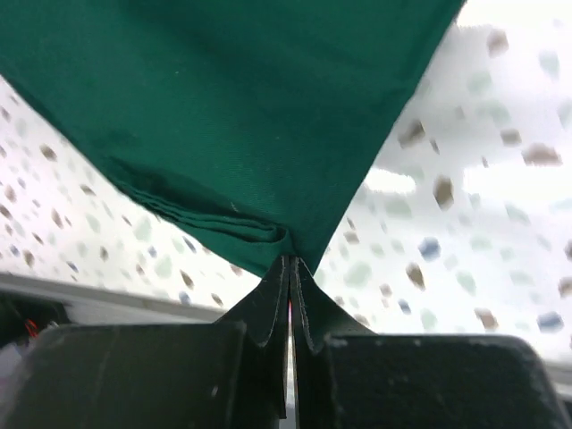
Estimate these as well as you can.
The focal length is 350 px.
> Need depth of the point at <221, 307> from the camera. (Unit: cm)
About 36.7 cm
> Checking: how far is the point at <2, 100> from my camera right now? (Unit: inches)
About 14.6 in
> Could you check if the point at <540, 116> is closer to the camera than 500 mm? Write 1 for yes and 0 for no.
1
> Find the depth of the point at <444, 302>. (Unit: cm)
About 27.9 cm
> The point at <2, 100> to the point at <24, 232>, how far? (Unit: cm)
About 16.4 cm
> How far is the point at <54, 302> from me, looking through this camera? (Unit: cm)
About 46.3 cm
